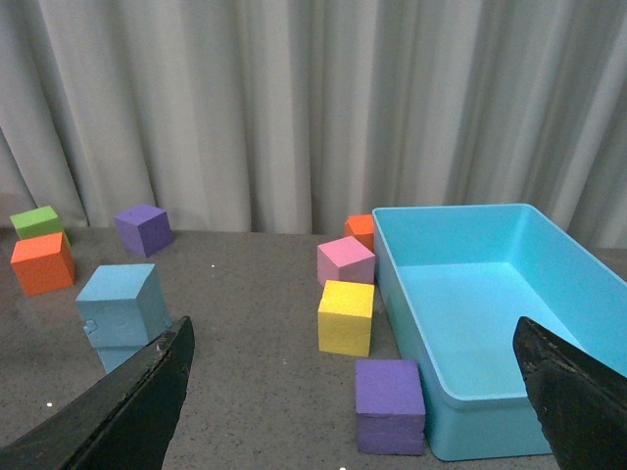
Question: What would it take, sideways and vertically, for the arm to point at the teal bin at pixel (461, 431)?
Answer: 11.2 centimetres right; 22.4 centimetres down

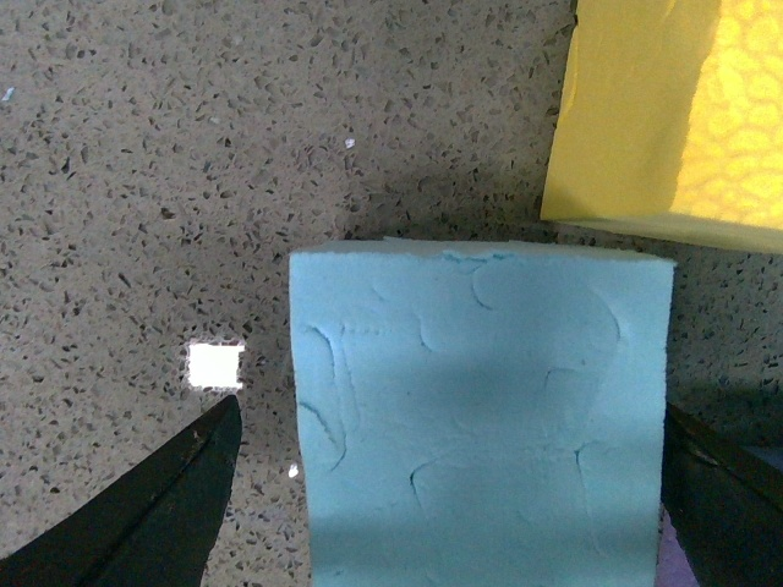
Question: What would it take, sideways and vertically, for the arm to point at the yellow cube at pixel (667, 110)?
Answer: 3.4 centimetres right; 5.8 centimetres up

